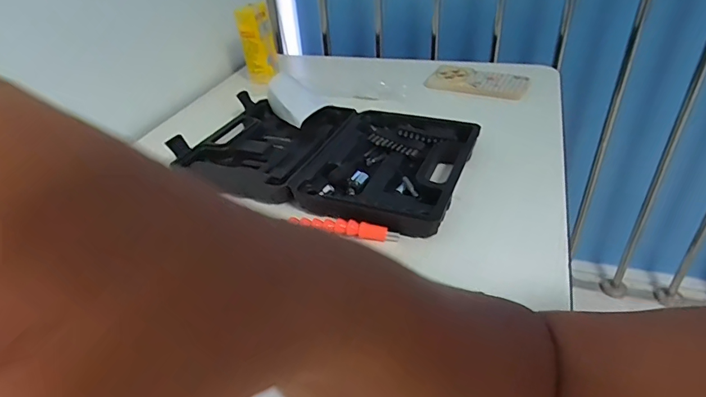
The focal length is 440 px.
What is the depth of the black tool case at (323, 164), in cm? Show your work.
Edges: (165, 143), (457, 183)
Actual span ≈ 37.2 cm
Span in the image = √((457 − 165)² + (183 − 143)²) = 295 px
Depth = focal length × actual span / span in the image = 440 × 37.2 / 295 = 55.5 cm
